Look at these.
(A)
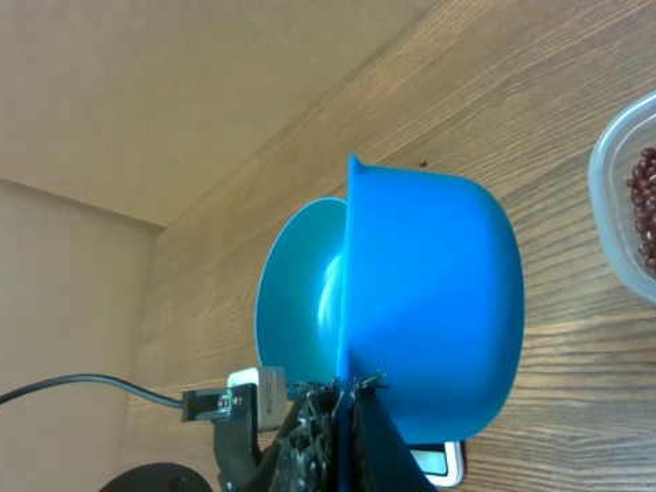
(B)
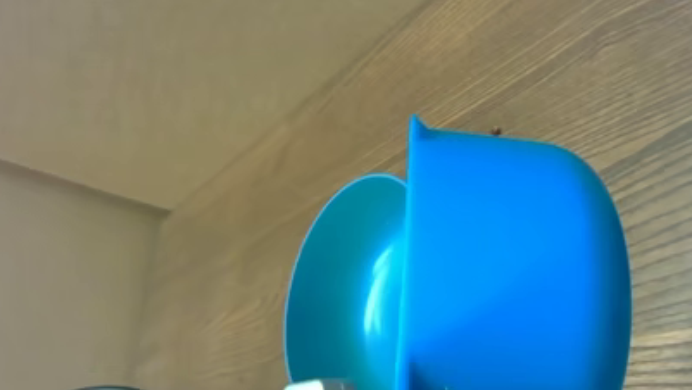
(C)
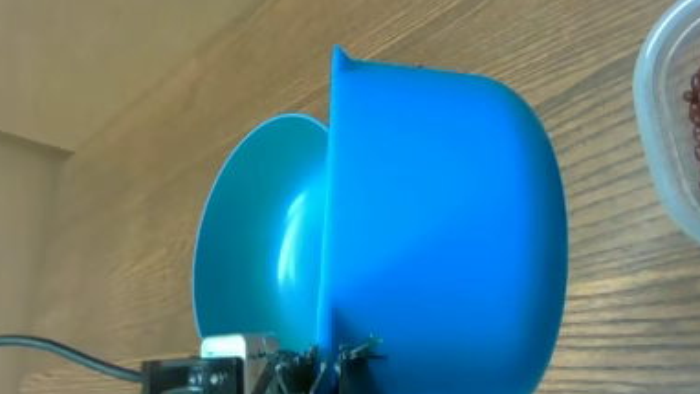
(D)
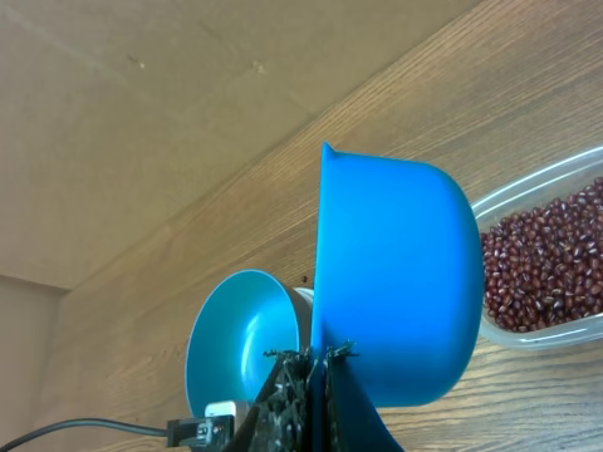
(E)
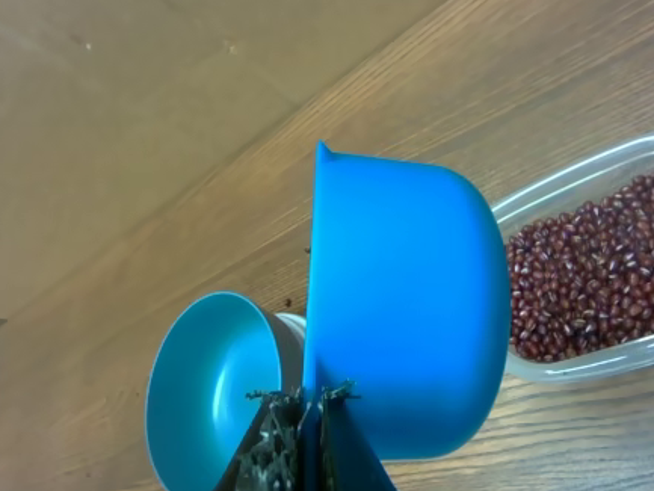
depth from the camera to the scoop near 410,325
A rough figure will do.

Approximately 10 centimeters

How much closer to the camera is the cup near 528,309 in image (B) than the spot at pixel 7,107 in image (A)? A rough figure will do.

59 centimeters

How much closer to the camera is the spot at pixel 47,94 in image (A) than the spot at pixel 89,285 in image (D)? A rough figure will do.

31 centimeters

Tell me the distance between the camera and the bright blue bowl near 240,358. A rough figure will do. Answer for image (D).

Approximately 47 centimeters

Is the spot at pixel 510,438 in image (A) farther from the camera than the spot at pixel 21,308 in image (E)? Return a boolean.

False

